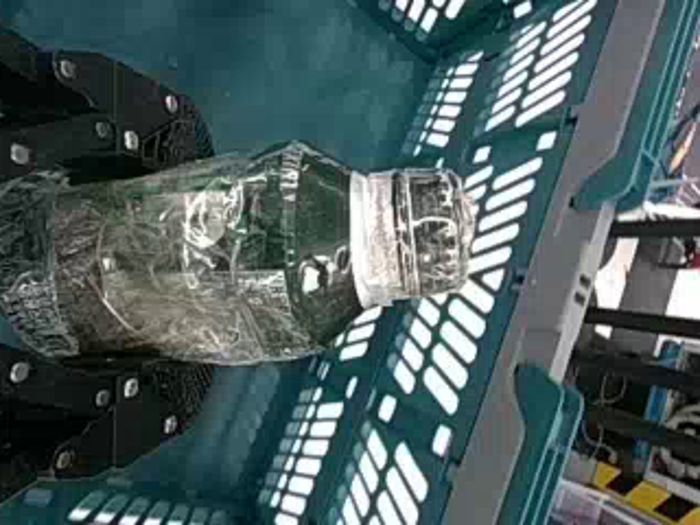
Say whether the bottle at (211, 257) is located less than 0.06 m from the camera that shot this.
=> No
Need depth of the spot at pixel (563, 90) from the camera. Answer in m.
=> About 0.261 m.
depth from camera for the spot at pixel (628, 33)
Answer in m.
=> I'd estimate 0.228 m.
